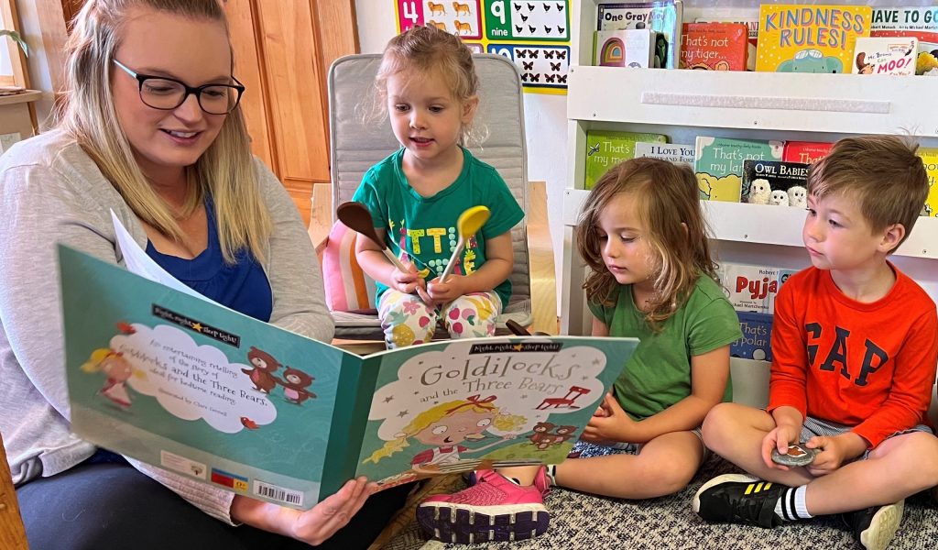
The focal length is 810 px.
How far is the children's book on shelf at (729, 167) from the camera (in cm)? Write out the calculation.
Endpoints: (694, 160), (780, 160)
True size ≈ 21.8 cm
Size in pixels = 780 - 694 = 86 px
Depth = focal length × true size / size in pixels = 810 × 21.8 / 86 = 205.3 cm
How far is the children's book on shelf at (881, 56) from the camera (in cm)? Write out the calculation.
Endpoints: (853, 54), (917, 56)
True size ≈ 14.4 cm
Size in pixels = √((917 - 853)² + (56 - 54)²) = 64 px
Depth = focal length × true size / size in pixels = 810 × 14.4 / 64 = 182.2 cm
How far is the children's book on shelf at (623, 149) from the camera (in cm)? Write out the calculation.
Endpoints: (585, 141), (668, 141)
True size ≈ 21.9 cm
Size in pixels = 668 - 585 = 83 px
Depth = focal length × true size / size in pixels = 810 × 21.9 / 83 = 213.7 cm
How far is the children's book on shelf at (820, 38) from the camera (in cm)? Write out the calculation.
Endpoints: (758, 33), (869, 34)
True size ≈ 26.0 cm
Size in pixels = √((869 - 758)² + (34 - 33)²) = 111 px
Depth = focal length × true size / size in pixels = 810 × 26.0 / 111 = 189.7 cm
